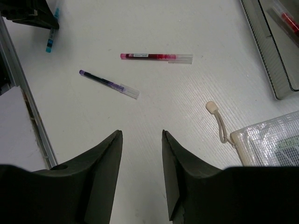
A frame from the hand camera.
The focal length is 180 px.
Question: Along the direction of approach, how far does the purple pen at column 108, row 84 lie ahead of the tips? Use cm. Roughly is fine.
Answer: 19 centimetres

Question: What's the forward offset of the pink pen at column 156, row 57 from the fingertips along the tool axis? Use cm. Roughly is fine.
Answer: 22 centimetres

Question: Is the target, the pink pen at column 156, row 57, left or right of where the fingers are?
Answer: Right

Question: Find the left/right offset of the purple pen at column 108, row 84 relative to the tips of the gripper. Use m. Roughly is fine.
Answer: 0.08 metres left

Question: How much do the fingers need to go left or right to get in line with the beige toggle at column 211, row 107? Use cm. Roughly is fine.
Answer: 11 centimetres right

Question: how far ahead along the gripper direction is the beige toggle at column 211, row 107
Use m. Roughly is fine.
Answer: 0.12 metres

